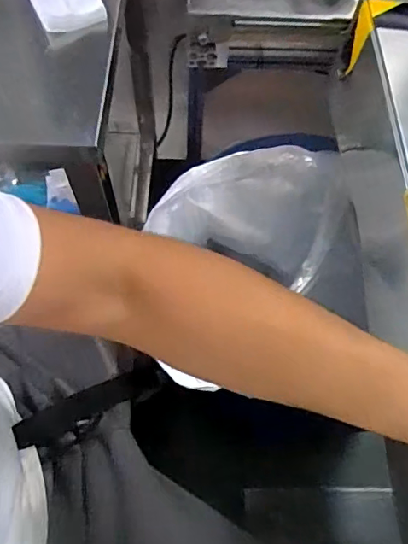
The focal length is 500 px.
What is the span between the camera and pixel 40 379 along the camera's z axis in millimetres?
640

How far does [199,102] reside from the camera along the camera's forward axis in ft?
3.919

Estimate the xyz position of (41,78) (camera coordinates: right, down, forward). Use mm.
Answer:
(-177, -209, 527)

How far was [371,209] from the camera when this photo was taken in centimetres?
83.5

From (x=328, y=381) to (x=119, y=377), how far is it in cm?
42.0

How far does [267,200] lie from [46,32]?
17.20 inches

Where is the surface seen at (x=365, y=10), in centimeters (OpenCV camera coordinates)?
(18.5, -29.8, 55.2)

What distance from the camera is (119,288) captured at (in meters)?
0.329

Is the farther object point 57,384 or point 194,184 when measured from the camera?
point 194,184

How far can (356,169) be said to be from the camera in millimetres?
849

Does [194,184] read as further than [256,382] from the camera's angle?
Yes

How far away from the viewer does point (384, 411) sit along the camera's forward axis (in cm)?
30.3

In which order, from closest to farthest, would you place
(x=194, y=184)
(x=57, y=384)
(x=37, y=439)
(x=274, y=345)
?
(x=274, y=345) < (x=37, y=439) < (x=57, y=384) < (x=194, y=184)

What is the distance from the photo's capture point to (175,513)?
0.649 m

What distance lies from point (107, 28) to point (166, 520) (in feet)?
1.908

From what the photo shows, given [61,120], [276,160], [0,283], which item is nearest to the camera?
[0,283]

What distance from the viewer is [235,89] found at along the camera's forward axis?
142.9 cm

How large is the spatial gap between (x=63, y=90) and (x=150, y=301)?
30.1 cm

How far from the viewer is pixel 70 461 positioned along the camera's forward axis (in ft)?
1.958

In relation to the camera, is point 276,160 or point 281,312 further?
point 276,160

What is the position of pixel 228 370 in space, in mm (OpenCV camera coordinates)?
(16, 65, 344)

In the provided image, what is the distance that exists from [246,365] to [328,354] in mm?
54
